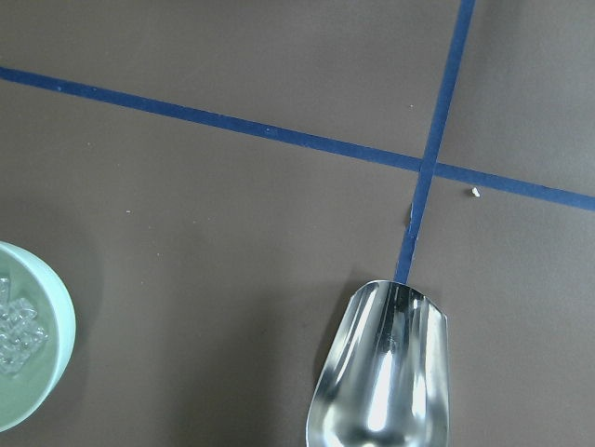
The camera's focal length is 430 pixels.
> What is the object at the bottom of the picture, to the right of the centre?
A shiny metal scoop
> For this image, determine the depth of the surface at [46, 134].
I'd estimate 33.4 centimetres.
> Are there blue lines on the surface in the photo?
Yes, blue lines cross the surface.
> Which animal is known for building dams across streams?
The beaver
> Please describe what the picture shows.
The picture shows a shiny metal scoop and part of a pale round container holding clear pieces, on a dark greyish-brown surface marked with crossing blue lines.
